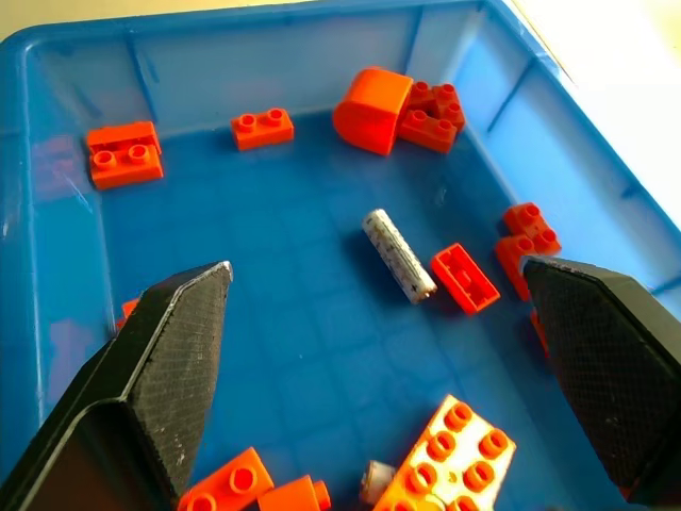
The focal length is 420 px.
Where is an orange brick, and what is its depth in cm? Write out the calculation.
Location: (465, 277)
Edges: (441, 251), (486, 307)
Apparent size = sqrt((486 - 441)^2 + (307 - 251)^2) = 72 px
Real size ≈ 3.0 cm
Distance from the camera = focal length * real size / apparent size = 420 * 3.0 / 72 = 17.5 cm
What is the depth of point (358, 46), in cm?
21.3
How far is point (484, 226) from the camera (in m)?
0.207
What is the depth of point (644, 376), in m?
0.061
